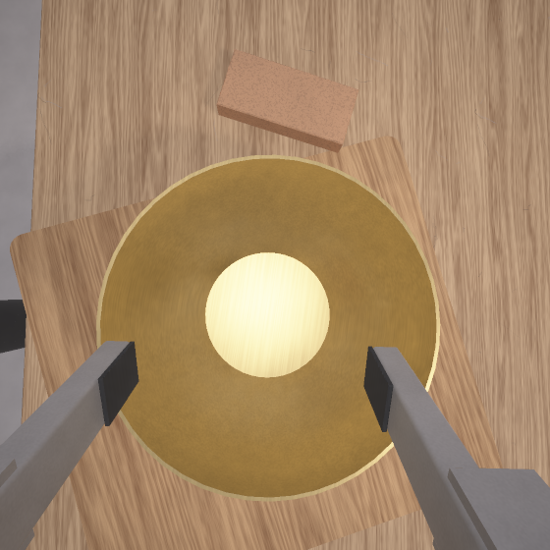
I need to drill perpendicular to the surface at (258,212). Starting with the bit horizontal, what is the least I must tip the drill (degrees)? 35
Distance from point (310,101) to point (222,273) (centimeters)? 14.7
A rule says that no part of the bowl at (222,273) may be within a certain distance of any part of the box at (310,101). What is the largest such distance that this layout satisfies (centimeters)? 6.5
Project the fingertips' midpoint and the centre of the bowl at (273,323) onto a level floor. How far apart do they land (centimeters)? 2.0
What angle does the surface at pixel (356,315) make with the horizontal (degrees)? 50
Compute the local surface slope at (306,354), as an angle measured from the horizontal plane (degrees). 1
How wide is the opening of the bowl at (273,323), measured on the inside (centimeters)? 18.1
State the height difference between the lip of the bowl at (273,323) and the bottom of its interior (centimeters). 7.7
